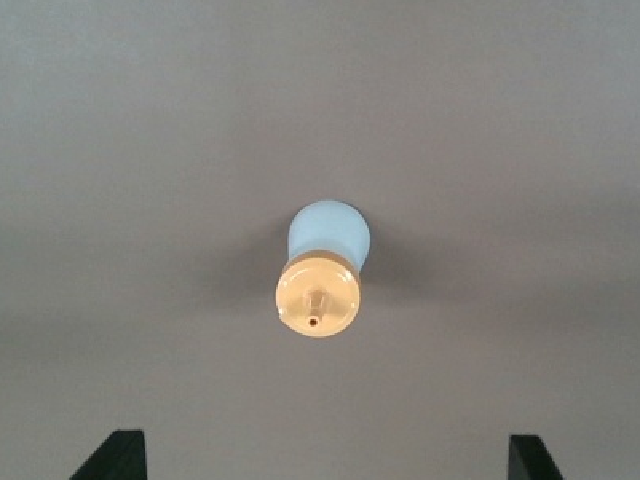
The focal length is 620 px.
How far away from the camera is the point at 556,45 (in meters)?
0.491

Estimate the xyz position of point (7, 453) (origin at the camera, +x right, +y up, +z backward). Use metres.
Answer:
(-0.294, -0.202, -0.612)

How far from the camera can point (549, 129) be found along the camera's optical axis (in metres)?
0.508

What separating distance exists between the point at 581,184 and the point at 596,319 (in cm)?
12.7

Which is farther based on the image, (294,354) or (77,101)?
(294,354)

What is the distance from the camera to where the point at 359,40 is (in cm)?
50.2

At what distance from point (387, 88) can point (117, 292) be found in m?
0.298

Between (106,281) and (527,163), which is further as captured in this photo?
(106,281)

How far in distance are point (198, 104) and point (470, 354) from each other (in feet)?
1.069

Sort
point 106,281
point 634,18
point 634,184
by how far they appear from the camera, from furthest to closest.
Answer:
point 106,281 → point 634,184 → point 634,18

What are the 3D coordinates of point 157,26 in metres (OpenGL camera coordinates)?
(-0.132, 0.175, -0.510)

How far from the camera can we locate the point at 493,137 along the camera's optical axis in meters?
0.513

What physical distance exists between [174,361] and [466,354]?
0.876 ft

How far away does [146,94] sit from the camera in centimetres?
52.4

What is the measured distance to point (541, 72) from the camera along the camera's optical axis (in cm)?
49.7

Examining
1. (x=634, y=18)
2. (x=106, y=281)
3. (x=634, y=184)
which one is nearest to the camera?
(x=634, y=18)

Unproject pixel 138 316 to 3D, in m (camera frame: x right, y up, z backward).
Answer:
(-0.162, -0.068, -0.571)

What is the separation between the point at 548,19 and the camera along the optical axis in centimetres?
48.7

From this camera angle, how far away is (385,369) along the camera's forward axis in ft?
1.866

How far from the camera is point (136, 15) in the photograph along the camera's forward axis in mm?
509

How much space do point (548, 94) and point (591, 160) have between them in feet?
0.225

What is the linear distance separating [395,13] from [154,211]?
264 mm

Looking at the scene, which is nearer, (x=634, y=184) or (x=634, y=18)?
(x=634, y=18)
